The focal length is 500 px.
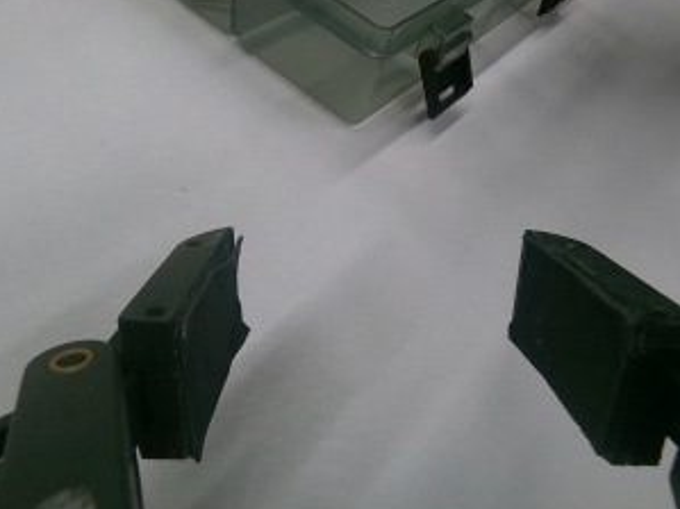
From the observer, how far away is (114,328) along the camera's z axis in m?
0.127

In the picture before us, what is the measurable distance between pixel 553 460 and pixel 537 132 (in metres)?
0.132

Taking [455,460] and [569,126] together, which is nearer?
[455,460]

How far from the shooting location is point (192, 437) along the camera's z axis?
71mm

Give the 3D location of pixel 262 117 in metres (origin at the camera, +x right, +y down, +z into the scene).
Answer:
(-0.028, -0.050, 0.179)

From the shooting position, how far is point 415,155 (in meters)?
0.185

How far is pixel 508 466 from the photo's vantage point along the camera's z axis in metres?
0.130

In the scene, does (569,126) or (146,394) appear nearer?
(146,394)

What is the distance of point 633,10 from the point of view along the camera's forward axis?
0.289 metres

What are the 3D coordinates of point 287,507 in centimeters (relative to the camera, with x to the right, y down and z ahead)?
(-1.2, 5.9, 11.3)

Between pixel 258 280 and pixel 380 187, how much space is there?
0.188ft

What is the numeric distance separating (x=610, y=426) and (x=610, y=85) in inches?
8.56

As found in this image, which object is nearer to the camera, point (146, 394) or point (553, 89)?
point (146, 394)

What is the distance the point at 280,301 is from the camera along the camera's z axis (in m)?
0.142

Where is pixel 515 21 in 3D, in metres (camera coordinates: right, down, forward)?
(0.089, -0.118, 0.253)

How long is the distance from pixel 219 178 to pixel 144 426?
104mm

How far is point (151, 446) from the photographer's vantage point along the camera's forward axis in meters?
0.071

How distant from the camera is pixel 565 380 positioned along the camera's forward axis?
85 millimetres

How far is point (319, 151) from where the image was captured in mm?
176

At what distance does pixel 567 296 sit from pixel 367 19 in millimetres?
107

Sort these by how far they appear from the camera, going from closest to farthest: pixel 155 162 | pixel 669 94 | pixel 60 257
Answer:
pixel 60 257, pixel 155 162, pixel 669 94

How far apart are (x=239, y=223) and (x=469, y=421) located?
8.8 cm

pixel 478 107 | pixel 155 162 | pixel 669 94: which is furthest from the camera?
pixel 669 94
